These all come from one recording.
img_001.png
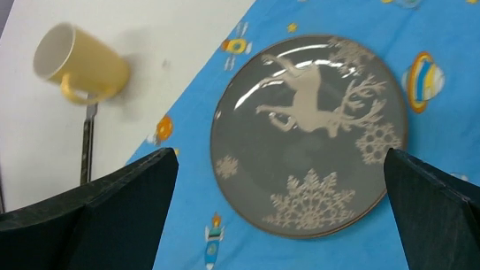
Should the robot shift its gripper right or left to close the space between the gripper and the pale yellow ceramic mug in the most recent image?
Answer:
left
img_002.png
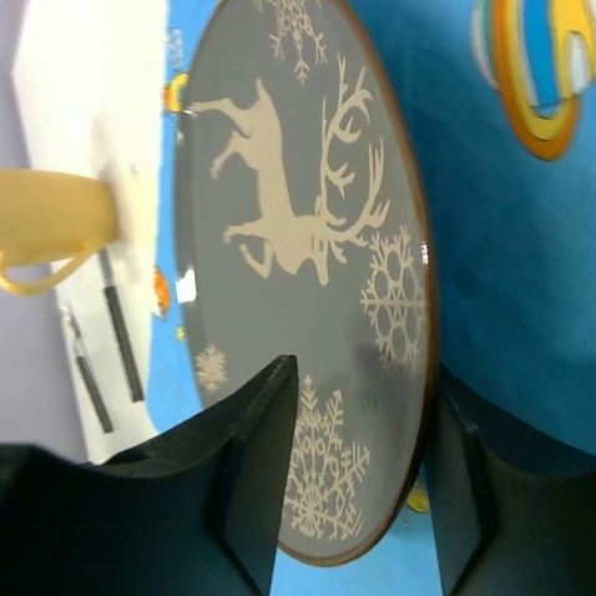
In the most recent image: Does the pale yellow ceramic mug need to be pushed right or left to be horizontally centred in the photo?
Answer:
right
